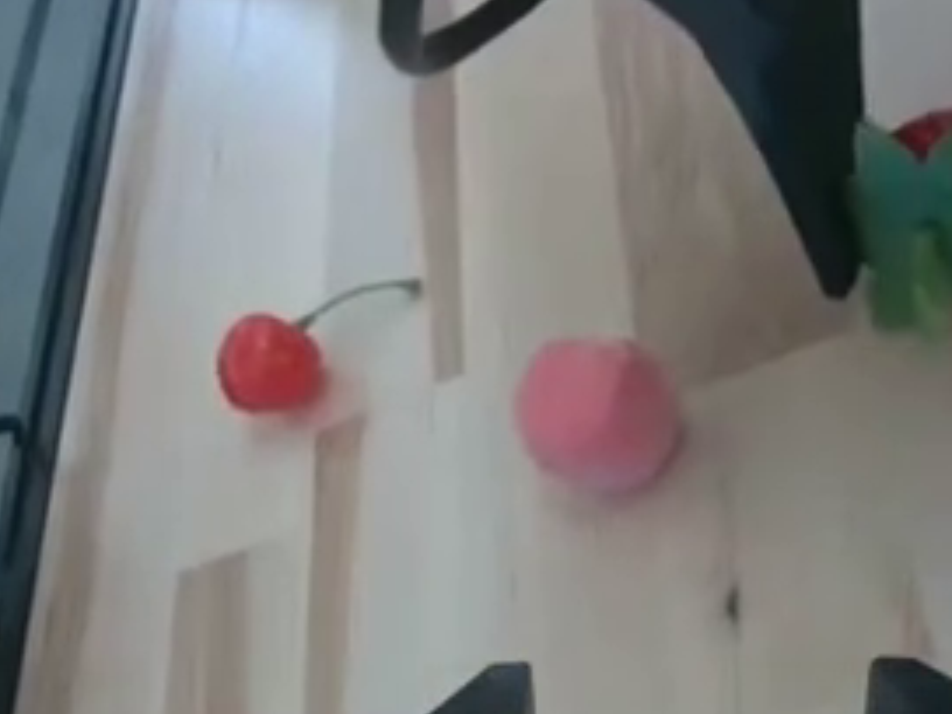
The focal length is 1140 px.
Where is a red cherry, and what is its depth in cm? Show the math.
Location: (267, 355)
Edges: (218, 362), (323, 362)
Size in the image = 323 - 218 = 105 px
Real size ≈ 2.5 cm
Depth = focal length × real size / size in the image = 1140 × 2.5 / 105 = 27.1 cm
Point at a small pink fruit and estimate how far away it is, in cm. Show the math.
Location: (596, 400)
Edges: (516, 418), (680, 418)
Size in the image = 680 - 516 = 164 px
Real size ≈ 3.2 cm
Depth = focal length × real size / size in the image = 1140 × 3.2 / 164 = 22.2 cm
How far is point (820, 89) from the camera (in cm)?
19.9
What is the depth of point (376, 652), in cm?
24.7
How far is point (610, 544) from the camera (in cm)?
22.9
